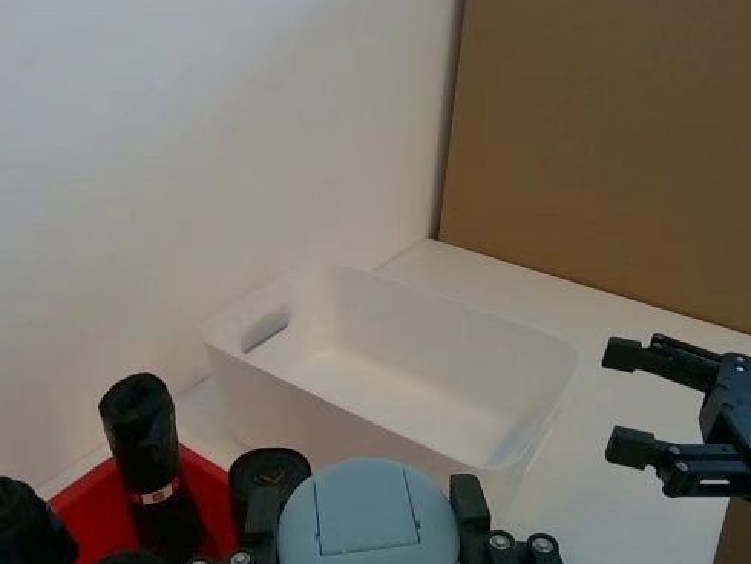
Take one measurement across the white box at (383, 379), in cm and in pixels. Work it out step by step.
Physical span: about 32.0 cm
Endpoints: (209, 334), (547, 422)
Span in the image = sqrt((547 - 209)^2 + (422 - 334)^2) = 349 px
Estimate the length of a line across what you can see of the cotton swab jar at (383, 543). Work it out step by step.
Physical span: about 4.9 cm
Endpoints: (280, 555), (456, 536)
Span in the image = sqrt((456 - 280)^2 + (555 - 536)^2) = 177 px
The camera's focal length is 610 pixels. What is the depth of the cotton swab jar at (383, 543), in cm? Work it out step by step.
Distance = focal length * physical span / span in the image = 610 * 4.9 / 177 = 16.9 cm
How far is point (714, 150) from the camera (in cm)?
70.1
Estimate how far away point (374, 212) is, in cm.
83.4
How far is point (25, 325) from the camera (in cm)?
46.7
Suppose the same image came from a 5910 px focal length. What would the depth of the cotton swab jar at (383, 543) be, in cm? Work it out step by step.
Distance = focal length * physical span / span in the image = 5910 * 4.9 / 177 = 163.6 cm
